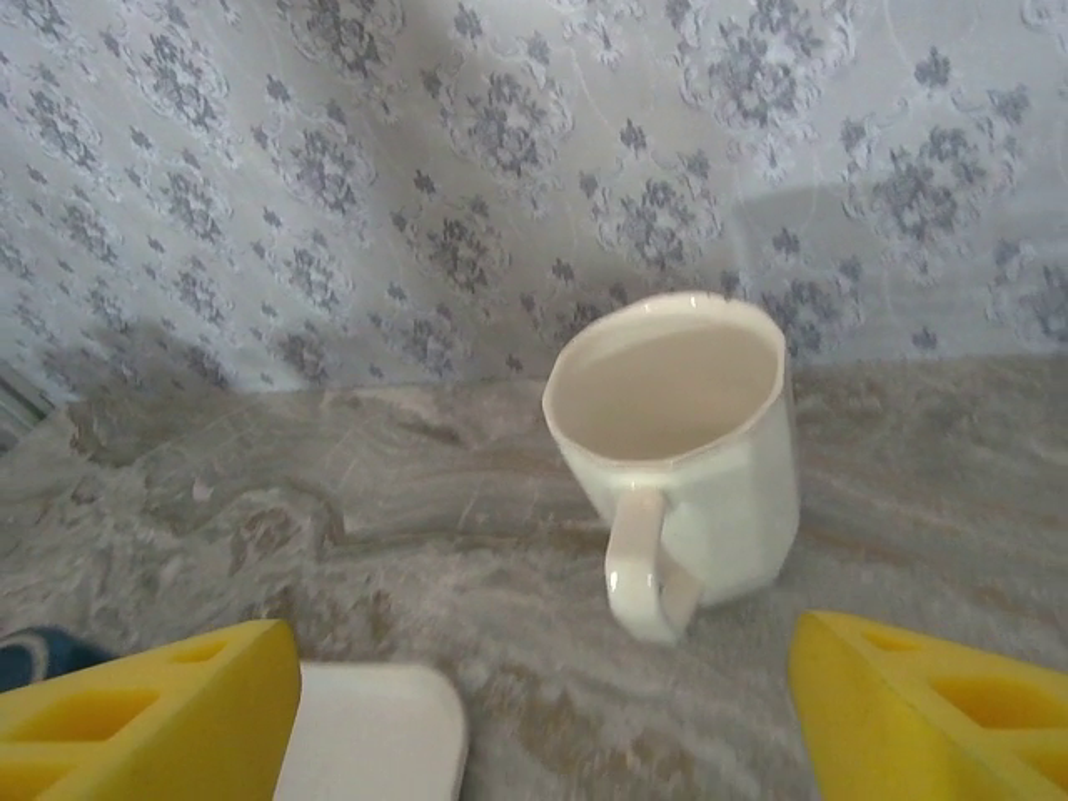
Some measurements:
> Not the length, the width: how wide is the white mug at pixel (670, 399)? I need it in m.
Around 0.07 meters across.
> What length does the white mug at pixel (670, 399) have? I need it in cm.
My estimate is 12 centimeters.
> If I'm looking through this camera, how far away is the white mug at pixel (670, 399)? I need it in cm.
Looks like 25 centimeters.
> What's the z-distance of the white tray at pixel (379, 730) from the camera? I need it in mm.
About 285 millimeters.
